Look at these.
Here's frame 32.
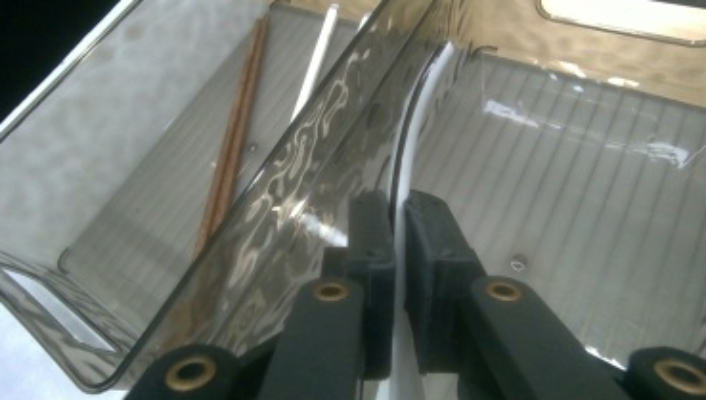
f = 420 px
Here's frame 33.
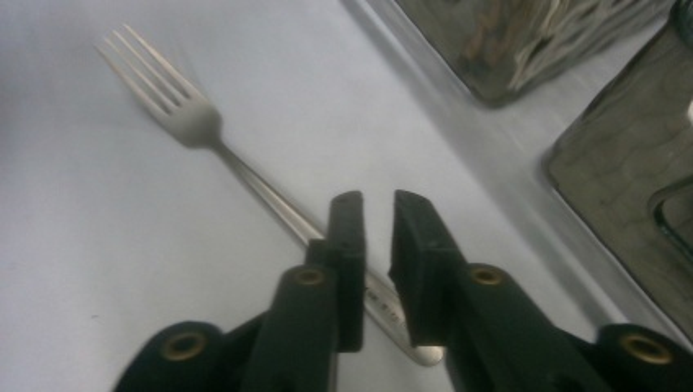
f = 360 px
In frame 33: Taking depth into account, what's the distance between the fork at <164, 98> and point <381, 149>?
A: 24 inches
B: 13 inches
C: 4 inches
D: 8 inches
C
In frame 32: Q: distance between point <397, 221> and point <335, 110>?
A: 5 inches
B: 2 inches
A
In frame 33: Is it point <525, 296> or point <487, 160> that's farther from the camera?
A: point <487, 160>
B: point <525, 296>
A
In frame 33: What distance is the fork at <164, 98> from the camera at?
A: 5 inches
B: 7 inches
B
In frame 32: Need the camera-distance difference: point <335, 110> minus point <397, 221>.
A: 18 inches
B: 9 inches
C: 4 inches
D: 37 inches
C
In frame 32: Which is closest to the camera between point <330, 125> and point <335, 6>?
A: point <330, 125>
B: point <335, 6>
A
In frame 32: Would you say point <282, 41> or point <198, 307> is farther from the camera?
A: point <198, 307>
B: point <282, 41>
B
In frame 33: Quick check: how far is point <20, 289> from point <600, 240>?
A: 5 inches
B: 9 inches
B
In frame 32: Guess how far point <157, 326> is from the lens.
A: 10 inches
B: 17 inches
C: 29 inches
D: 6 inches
D
